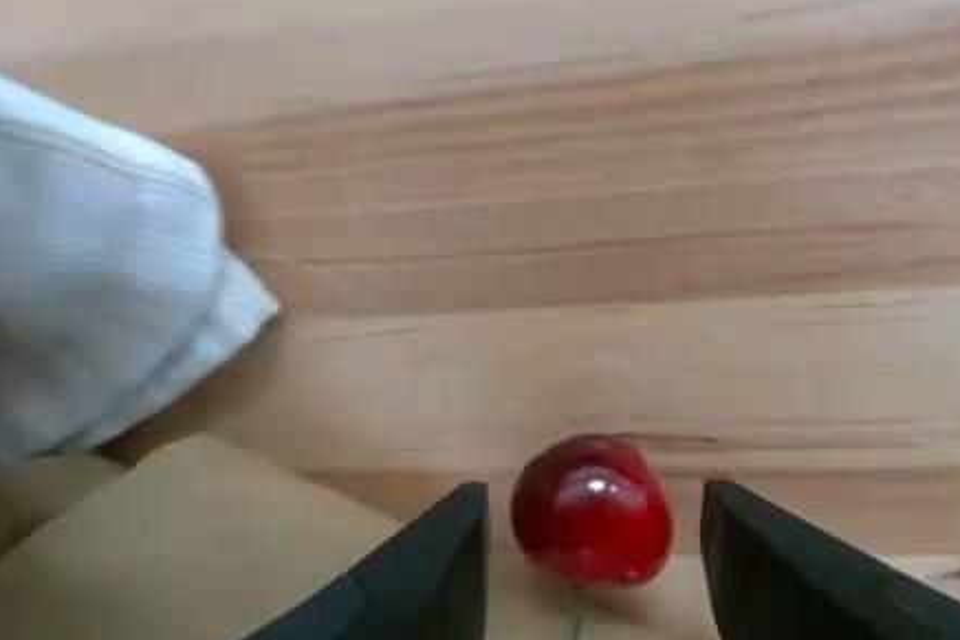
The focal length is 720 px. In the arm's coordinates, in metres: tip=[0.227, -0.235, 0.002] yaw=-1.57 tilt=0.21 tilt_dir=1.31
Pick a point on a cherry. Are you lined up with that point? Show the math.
Cherry: at (588, 513)
Going straight down, the gripper lands at: (607, 508)
Offset right in the picture ≈ -0.002 m
Offset up in the picture ≈ 0.001 m
Picture right, in the arm's axes = (cos(yaw), sin(yaw)) = (cos(-1.57), sin(-1.57)) = (0.001, -1.000)
Picture up, in the arm's axes = (-sin(yaw), cos(yaw)) = (1.000, 0.001)
Move = offset right × picture right + offset up × picture up = -0.002 × (0.001, -1.000) + 0.001 × (1.000, 0.001) = (0.001, 0.002) m
New position = tip + move = (0.227, -0.235) + (0.001, 0.002) = (0.228, -0.233) m
Distance to move = √(0.001² + 0.002²) = 0.002 m
Lined up (within 0.02 m)? 0.002 < 0.02, so yes
